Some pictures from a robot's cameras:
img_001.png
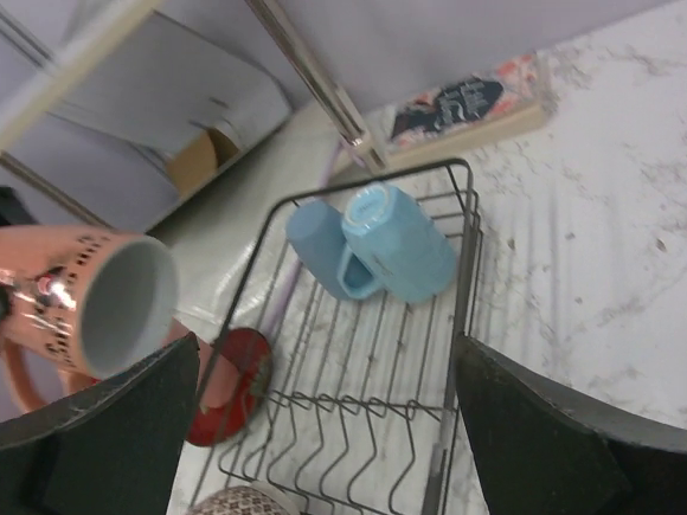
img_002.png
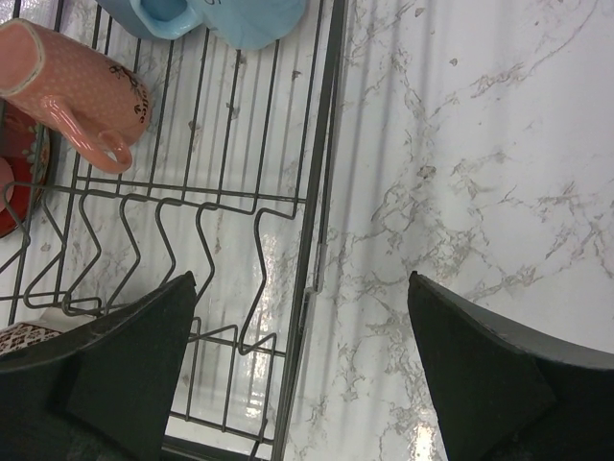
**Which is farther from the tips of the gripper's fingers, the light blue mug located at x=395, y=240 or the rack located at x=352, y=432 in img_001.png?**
rack

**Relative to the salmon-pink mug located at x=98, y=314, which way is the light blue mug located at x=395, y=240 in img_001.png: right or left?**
right

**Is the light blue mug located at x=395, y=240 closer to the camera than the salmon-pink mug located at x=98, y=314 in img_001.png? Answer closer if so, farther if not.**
farther

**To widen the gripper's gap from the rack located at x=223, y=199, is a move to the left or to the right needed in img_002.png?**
right

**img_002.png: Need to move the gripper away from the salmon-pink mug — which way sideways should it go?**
right

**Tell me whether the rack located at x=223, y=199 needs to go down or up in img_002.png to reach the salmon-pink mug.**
up

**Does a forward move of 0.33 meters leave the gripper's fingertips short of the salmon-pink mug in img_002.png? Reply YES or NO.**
NO.

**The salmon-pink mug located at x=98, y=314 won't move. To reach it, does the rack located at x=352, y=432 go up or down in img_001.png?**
up

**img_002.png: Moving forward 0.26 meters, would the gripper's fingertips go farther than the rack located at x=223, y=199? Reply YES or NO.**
YES.

